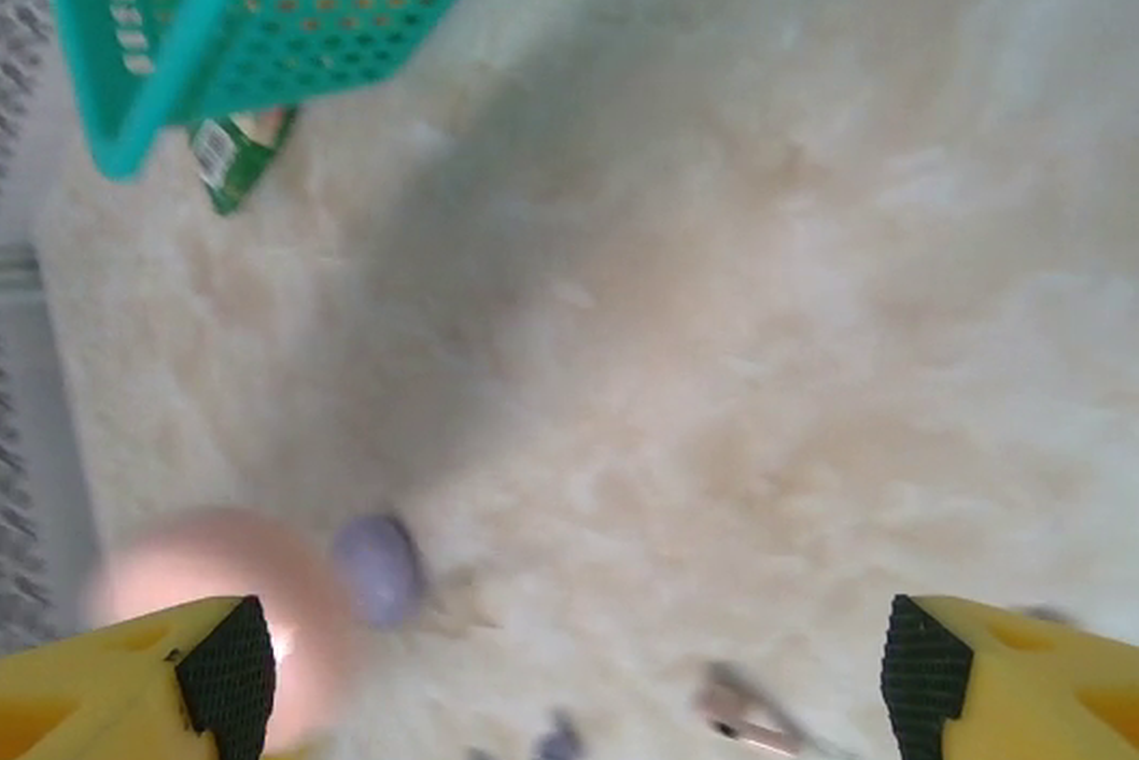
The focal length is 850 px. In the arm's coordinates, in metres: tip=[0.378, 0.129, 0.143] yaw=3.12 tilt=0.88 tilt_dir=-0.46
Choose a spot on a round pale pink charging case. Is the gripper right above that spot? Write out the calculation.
Round pale pink charging case: pixel (218, 552)
Where the gripper would land: (1023, 434)
Error right in the image ≈ -0.091 m
Error up in the image ≈ -0.015 m
Image right, in the arm's axes = (cos(yaw), sin(yaw)) = (cos(3.12), sin(3.12)) = (-1.000, 0.022)
Image up, in the arm's axes = (-sin(yaw), cos(yaw)) = (-0.022, -1.000)
Move = error right × image right + error up × image up = -0.091 × (-1.000, 0.022) + (-0.015) × (-0.022, -1.000) = (0.091, 0.013) m
Goal = tip + move = (0.378, 0.129) + (0.091, 0.013) = (0.469, 0.142) m
Length of the move = √(0.091² + 0.013²) = 0.092 m
Lined up (within 0.02 m)? 0.092 ≥ 0.02, so no
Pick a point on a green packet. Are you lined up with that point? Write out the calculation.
Green packet: pixel (237, 147)
Where the gripper would land: (1023, 434)
Error right in the image ≈ -0.346 m
Error up in the image ≈ 0.081 m
Image right, in the arm's axes = (cos(yaw), sin(yaw)) = (cos(3.12), sin(3.12)) = (-1.000, 0.022)
Image up, in the arm's axes = (-sin(yaw), cos(yaw)) = (-0.022, -1.000)
Move = error right × image right + error up × image up = -0.346 × (-1.000, 0.022) + 0.081 × (-0.022, -1.000) = (0.344, -0.089) m
Goal = tip + move = (0.378, 0.129) + (0.344, -0.089) = (0.722, 0.040) m
Length of the move = √(0.344² + (-0.089)²) = 0.355 m
Lined up (within 0.02 m)? 0.355 ≥ 0.02, so no
